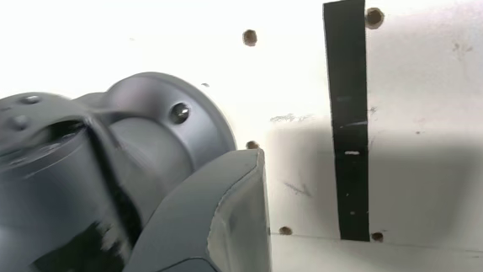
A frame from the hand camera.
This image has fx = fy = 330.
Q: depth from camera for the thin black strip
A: Depth: 18.6 centimeters.
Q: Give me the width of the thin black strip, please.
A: 1.9 centimeters
